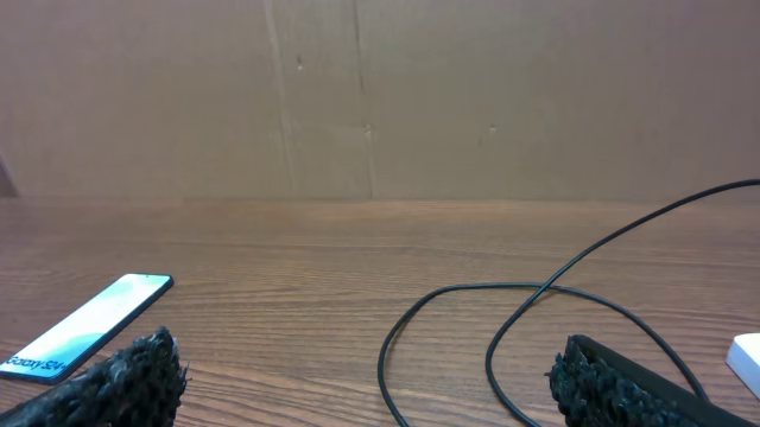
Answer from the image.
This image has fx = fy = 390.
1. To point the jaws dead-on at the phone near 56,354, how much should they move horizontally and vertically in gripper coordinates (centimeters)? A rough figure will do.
Left by 31 centimetres and down by 20 centimetres
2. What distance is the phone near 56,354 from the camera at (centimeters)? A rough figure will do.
Approximately 37 centimetres
